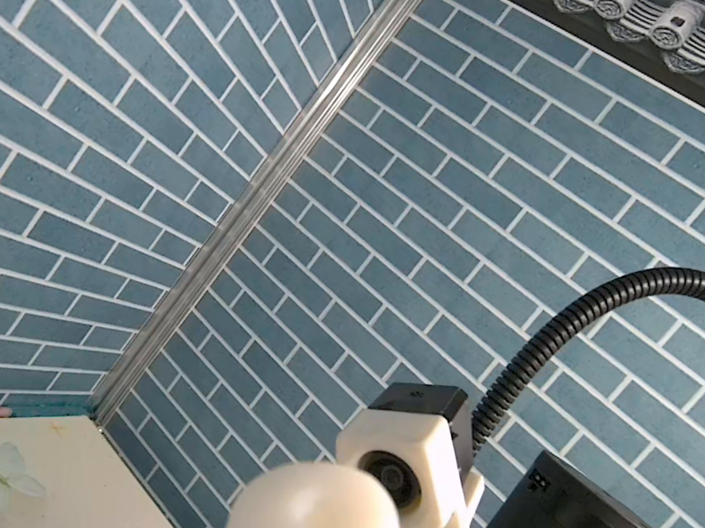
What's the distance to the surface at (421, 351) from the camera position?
730 mm or so.
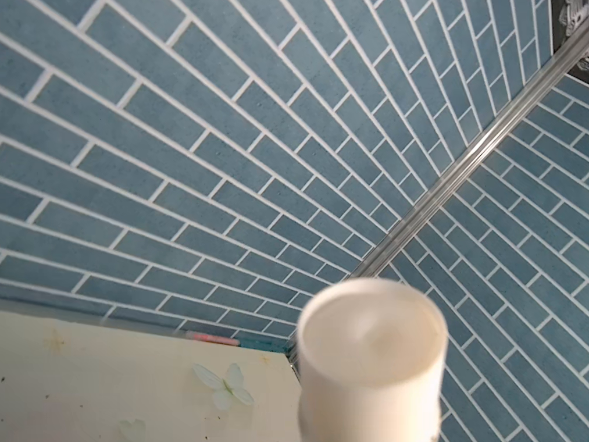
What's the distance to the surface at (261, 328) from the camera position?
840 mm or so.
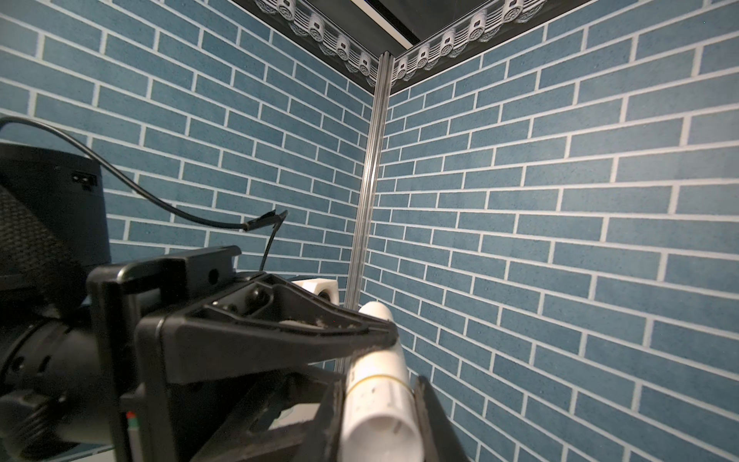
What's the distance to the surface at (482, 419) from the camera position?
493 mm or so.
